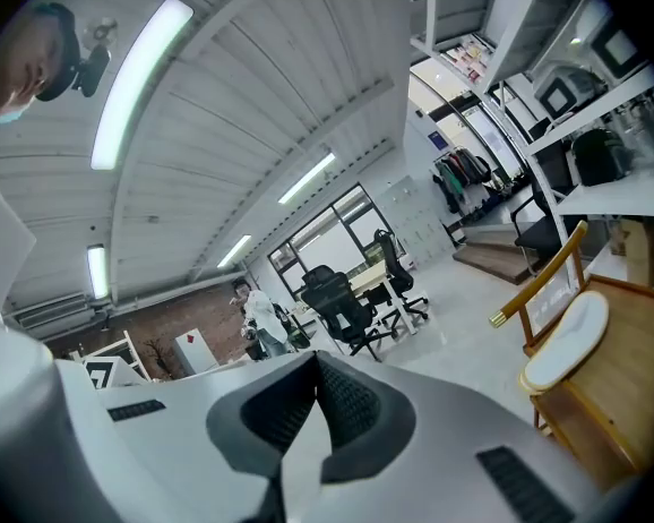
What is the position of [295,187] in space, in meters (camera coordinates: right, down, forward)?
(-0.517, -1.262, 2.764)

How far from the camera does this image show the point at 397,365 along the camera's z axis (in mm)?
1371

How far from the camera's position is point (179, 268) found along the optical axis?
310.4 centimetres

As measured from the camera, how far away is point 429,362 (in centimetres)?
116.0

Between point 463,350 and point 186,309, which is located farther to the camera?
point 186,309

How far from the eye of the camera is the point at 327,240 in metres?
4.691

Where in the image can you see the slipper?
[568,337]

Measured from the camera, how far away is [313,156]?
288.8 centimetres

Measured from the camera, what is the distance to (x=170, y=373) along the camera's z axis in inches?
87.18

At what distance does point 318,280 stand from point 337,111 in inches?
95.87

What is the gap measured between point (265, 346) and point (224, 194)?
2.306 metres

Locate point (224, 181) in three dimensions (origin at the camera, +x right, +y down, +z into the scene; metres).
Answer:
(-1.453, -1.167, 2.119)

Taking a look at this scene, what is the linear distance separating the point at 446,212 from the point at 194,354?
6.083 meters

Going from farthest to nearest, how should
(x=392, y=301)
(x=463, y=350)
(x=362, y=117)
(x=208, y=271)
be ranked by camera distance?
(x=208, y=271), (x=362, y=117), (x=392, y=301), (x=463, y=350)

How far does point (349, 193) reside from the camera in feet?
14.103

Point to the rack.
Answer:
[624, 400]

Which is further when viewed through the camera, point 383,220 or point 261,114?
point 383,220

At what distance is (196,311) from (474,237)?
6099 millimetres

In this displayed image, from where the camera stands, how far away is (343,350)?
223.0 cm
